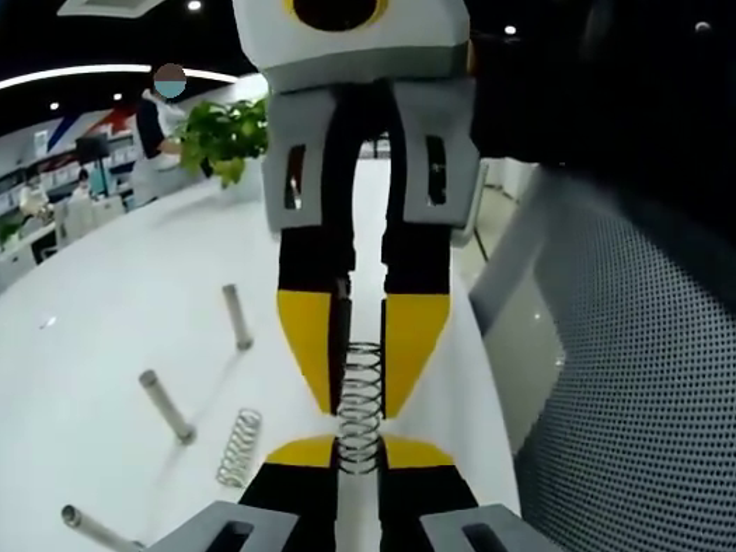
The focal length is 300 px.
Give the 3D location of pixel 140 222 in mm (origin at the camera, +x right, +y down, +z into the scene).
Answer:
(-737, -192, 752)

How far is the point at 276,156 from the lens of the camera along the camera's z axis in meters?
0.107

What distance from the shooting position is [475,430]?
0.527 feet

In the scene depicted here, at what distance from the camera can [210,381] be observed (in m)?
0.196

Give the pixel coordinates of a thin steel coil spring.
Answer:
(365,395)

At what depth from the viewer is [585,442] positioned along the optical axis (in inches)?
4.85

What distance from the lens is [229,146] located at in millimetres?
695

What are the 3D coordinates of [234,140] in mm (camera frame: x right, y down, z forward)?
(-359, -376, 694)

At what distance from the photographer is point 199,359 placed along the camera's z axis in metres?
0.218

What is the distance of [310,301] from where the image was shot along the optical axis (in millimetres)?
99

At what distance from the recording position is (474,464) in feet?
0.455

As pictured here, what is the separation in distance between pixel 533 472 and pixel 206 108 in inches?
38.50

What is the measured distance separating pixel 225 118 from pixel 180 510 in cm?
84.1

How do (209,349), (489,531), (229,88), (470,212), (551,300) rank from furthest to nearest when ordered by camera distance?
(229,88)
(209,349)
(551,300)
(470,212)
(489,531)

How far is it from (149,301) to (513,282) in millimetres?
424

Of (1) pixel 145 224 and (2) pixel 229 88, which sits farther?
(2) pixel 229 88

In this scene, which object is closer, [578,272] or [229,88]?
[578,272]

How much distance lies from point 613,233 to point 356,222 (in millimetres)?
446
